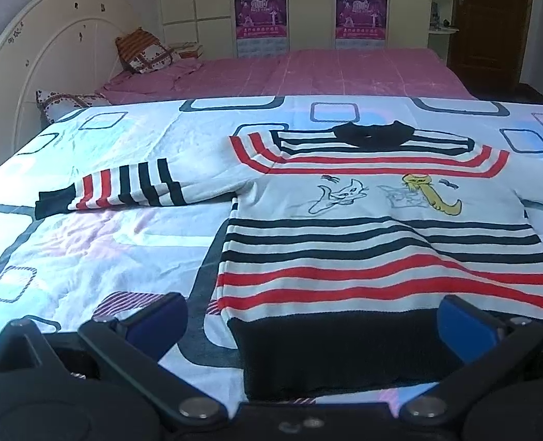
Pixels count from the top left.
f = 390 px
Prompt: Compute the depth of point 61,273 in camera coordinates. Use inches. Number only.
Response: 18

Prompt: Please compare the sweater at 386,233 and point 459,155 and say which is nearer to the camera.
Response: sweater at 386,233

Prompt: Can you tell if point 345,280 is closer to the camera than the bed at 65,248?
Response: Yep

